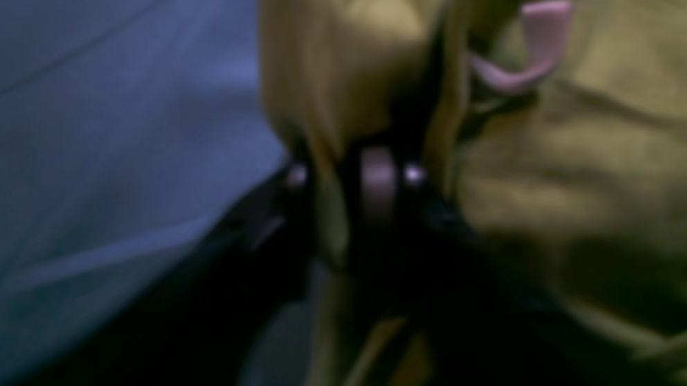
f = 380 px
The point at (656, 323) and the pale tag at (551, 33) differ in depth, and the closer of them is the point at (656, 323).
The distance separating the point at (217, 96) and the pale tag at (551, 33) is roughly 158 mm.
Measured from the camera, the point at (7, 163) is 215 mm away.
